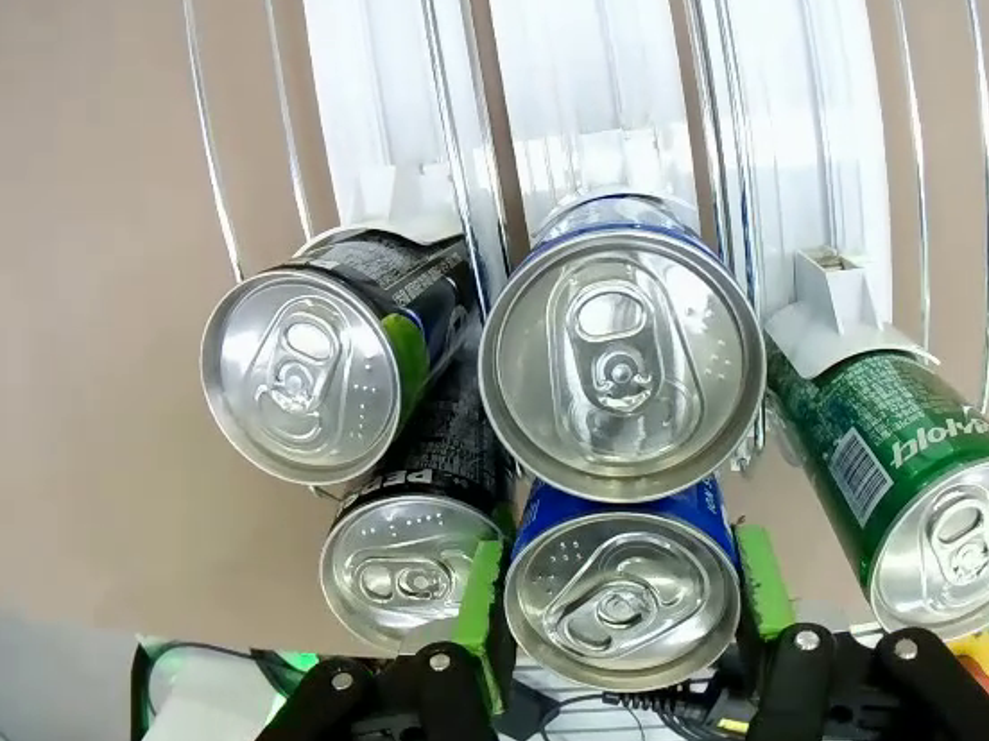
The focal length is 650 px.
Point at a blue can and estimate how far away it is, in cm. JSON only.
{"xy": [622, 591], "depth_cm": 12.6}
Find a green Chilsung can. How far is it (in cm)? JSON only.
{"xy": [941, 511], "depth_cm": 12.1}
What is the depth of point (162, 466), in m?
0.303
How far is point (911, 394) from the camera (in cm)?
15.4
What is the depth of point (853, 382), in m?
0.172
